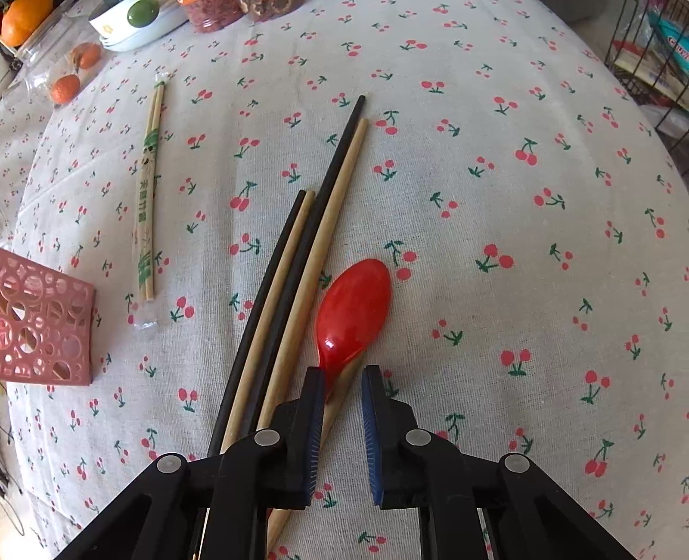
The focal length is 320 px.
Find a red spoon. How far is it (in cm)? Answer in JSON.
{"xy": [355, 306], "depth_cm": 12.1}
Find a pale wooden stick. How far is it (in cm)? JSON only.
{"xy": [285, 362], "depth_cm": 12.7}
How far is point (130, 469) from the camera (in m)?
0.132
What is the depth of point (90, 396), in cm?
14.6
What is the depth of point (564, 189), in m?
0.127
